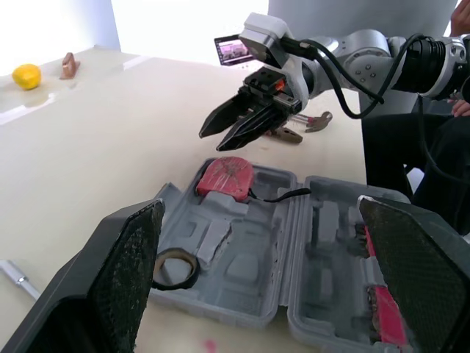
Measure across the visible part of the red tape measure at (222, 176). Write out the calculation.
Physical size ≈ 5.7 cm
Opposite edges: (204, 174), (252, 181)
Size in pixels = √((252 − 204)² + (181 − 174)²) = 49 px
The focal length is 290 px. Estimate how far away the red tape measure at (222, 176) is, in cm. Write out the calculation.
Distance = focal length × physical size ÷ size in pixels = 290 × 5.7 ÷ 49 = 33.7 cm
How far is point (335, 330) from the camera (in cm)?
20.7
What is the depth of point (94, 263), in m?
0.06
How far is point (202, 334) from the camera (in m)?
0.21
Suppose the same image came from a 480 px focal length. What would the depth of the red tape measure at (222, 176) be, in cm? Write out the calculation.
Distance = focal length × physical size ÷ size in pixels = 480 × 5.7 ÷ 49 = 55.8 cm
